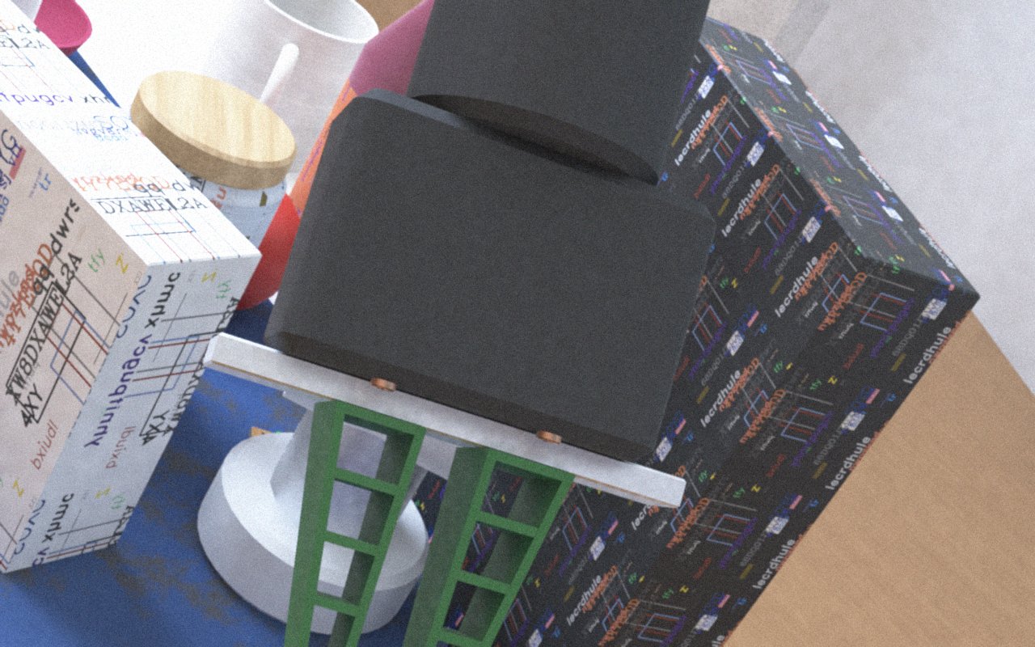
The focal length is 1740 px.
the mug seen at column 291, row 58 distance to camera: 102 centimeters
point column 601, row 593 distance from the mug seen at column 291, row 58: 46 centimeters
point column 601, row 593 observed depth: 69 centimeters
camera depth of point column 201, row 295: 65 centimeters
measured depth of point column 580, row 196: 34 centimeters
